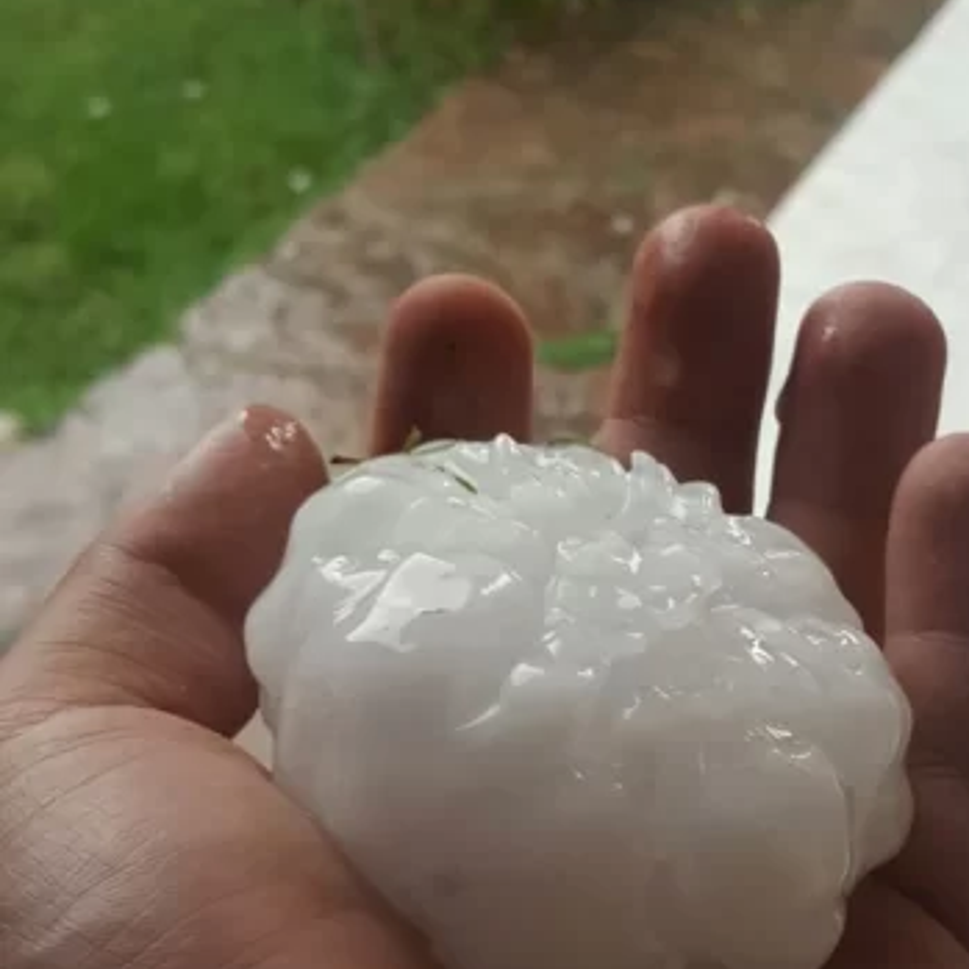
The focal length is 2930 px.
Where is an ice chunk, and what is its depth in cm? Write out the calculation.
Pixel: (581, 728)
Edge pixels: (292, 545), (848, 895)
Apparent size = √((848 − 292)² + (895 − 545)²) = 657 px
Real size ≈ 6.6 cm
Distance from the camera = focal length × real size / apparent size = 2930 × 6.6 / 657 = 29.4 cm
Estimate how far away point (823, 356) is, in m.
0.350
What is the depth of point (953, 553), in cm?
32.1
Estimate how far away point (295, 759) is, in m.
0.303
